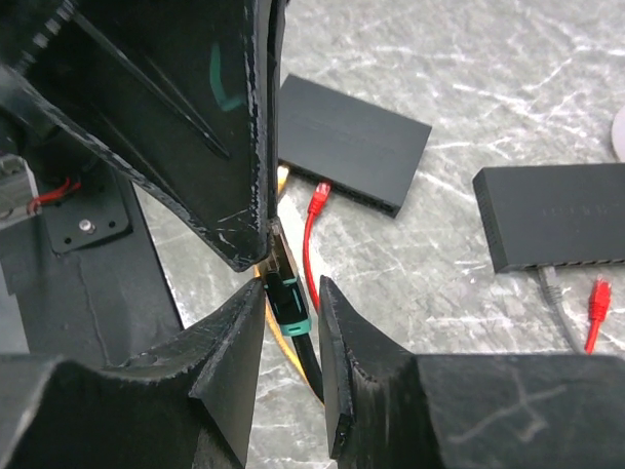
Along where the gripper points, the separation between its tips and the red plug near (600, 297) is 0.111 m.
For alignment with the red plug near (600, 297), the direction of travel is right.
